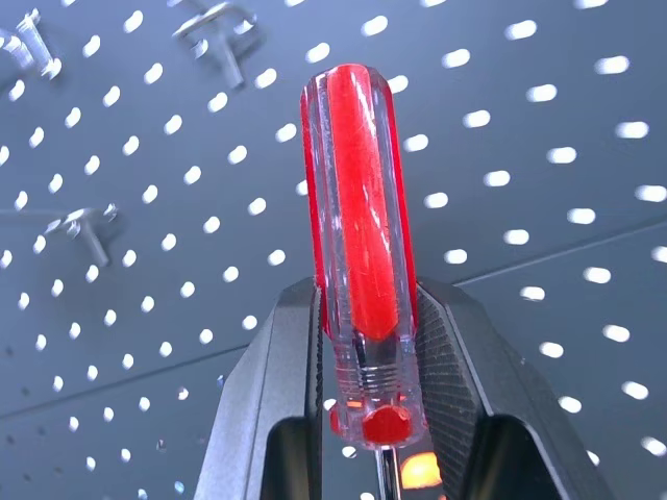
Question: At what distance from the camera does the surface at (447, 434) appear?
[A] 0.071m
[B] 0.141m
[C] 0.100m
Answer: [A] 0.071m

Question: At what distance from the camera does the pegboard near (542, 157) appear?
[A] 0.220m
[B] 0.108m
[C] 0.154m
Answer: [C] 0.154m

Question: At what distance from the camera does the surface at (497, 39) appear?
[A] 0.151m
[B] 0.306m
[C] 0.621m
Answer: [A] 0.151m

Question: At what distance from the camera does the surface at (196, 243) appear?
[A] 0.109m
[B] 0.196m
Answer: [B] 0.196m

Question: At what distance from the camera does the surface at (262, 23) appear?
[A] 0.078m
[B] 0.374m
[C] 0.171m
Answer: [C] 0.171m

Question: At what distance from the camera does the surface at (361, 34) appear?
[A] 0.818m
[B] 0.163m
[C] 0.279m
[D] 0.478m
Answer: [B] 0.163m

